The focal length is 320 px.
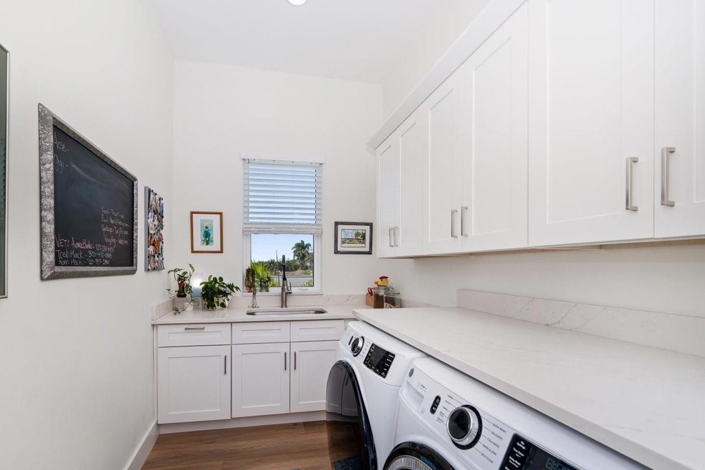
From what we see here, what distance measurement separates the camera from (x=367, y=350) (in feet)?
4.06

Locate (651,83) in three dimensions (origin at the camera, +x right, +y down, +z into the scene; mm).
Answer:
(703, -353, 880)

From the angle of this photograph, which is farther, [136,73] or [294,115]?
[294,115]

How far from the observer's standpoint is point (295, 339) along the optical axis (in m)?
2.43

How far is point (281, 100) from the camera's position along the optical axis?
311 centimetres

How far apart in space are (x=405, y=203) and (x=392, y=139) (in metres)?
0.50

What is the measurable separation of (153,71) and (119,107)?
2.54 ft

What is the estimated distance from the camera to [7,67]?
84cm

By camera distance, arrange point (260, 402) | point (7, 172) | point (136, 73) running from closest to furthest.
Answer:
point (7, 172), point (136, 73), point (260, 402)

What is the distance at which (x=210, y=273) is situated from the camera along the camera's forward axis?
278 cm

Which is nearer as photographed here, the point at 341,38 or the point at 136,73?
the point at 136,73

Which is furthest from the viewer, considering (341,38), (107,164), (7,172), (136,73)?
(341,38)

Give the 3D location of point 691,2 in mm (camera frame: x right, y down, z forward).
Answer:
(721, -493, 821)

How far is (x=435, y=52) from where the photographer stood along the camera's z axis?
8.23ft

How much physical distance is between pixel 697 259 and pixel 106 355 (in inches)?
89.5

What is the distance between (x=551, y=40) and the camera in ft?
3.79

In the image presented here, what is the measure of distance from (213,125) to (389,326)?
253cm

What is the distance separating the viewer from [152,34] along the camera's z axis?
225 centimetres

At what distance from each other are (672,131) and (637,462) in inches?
28.5

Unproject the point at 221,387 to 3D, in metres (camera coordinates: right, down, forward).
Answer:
(-0.99, 1.15, 2.23)

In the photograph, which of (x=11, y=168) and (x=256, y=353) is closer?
(x=11, y=168)

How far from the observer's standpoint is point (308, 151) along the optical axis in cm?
315

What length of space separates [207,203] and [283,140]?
919mm
